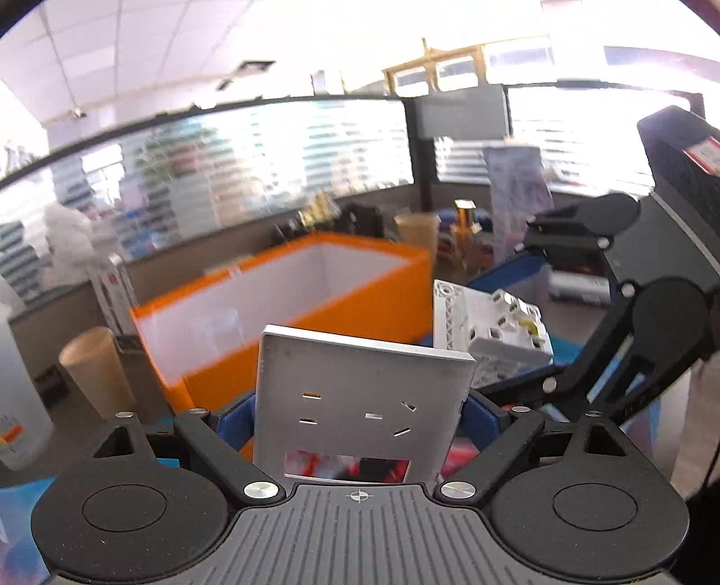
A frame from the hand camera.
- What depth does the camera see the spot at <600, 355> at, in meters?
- The camera is separated from the spot at <600, 355> by 0.127 meters.
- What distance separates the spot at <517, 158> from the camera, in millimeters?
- Looking through the camera, the spot at <517, 158> is about 368 millimeters away.
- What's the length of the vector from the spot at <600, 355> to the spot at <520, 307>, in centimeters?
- Straight-line distance, the spot at <600, 355> to the spot at <520, 307>: 7.2 centimeters.
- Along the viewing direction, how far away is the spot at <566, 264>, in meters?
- From the viewpoint of this photo, the spot at <566, 264> is 0.180 meters away.
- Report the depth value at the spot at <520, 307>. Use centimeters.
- From the lens, the spot at <520, 307> is about 19.4 centimeters away.
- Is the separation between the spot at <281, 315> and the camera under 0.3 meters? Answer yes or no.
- No.
